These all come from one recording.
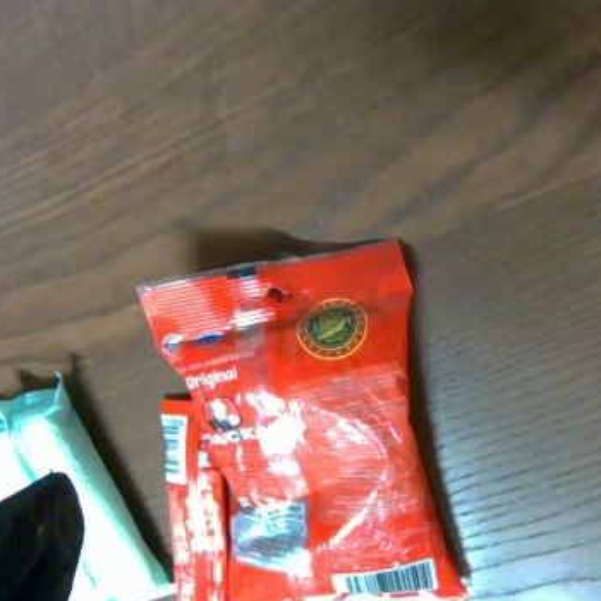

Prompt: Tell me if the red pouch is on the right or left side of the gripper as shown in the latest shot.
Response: Left.

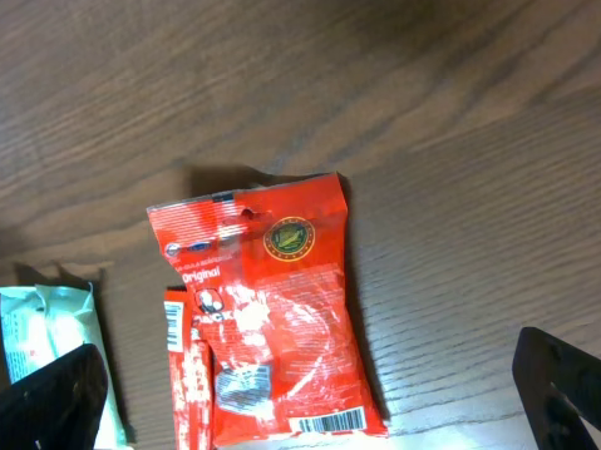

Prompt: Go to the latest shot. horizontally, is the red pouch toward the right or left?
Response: Left.

